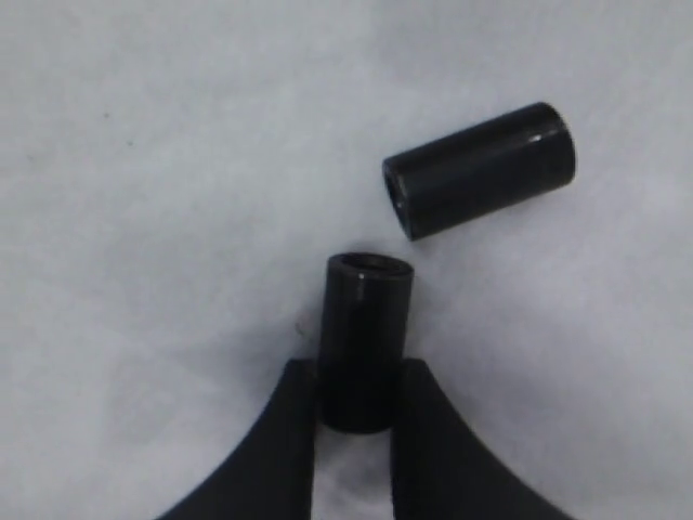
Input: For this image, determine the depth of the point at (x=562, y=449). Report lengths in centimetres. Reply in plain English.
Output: Roughly 13.9 centimeters from the viewpoint.
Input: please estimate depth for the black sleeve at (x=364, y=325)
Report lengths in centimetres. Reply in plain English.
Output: Somewhere near 10.3 centimeters.
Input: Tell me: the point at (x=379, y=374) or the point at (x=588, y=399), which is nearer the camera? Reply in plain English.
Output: The closer one is the point at (x=379, y=374).
